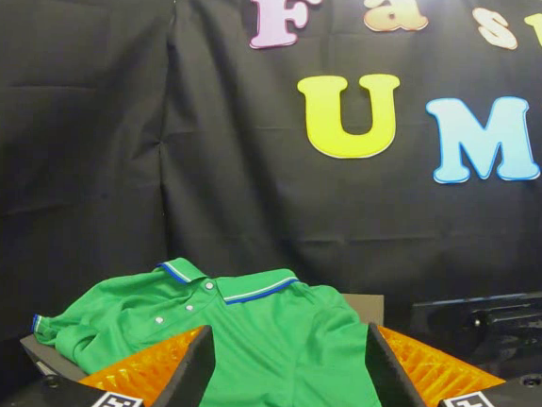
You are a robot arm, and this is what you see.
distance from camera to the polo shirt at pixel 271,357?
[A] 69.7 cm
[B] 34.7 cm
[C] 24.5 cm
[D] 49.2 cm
C
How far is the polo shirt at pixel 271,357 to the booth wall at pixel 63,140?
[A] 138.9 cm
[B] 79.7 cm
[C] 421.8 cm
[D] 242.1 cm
B
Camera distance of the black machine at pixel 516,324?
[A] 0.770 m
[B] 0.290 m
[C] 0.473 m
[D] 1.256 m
B
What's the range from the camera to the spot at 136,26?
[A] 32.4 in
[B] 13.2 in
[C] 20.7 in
A
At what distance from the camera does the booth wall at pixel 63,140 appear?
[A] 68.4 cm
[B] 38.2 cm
A
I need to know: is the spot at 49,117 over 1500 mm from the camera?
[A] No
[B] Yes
A
